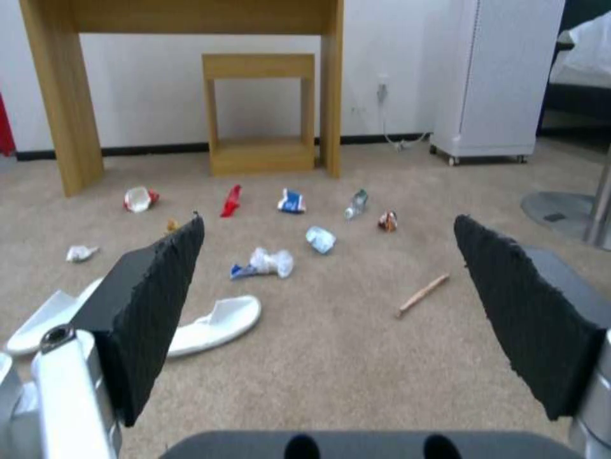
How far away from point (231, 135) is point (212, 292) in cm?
137.2

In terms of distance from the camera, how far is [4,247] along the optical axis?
1.077m

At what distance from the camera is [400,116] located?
2.271 meters

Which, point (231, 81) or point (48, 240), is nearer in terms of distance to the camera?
point (48, 240)

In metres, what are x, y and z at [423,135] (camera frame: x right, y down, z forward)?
(0.911, -0.544, 2.346)

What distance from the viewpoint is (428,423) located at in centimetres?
57.8

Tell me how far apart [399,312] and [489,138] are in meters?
1.438

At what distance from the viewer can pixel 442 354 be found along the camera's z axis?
70.9 centimetres

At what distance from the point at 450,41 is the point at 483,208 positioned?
2.866 feet

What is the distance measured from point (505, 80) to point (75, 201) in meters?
2.289

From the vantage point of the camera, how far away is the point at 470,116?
175.6 cm

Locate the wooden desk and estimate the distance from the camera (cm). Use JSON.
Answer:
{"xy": [58, 95], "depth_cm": 135.8}

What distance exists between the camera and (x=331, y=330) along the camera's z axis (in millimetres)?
769

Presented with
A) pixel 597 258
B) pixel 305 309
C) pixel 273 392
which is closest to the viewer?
pixel 273 392

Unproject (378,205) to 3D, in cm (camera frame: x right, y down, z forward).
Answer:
(32.9, -8.1, 138.0)

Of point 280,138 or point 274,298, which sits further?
point 280,138

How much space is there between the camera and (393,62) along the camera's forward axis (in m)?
2.150

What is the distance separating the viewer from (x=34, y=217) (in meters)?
1.270
